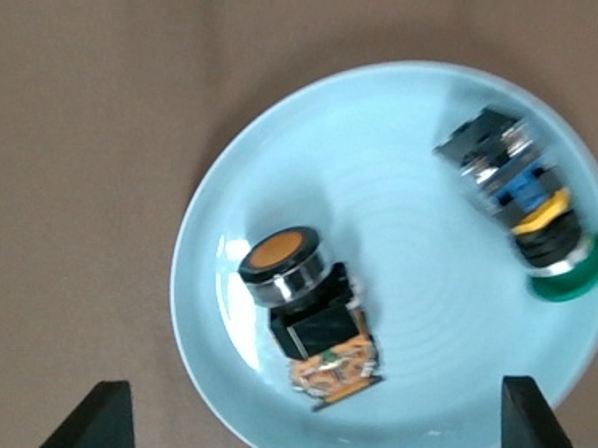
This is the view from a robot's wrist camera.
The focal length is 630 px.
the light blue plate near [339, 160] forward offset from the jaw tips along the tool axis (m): 0.10
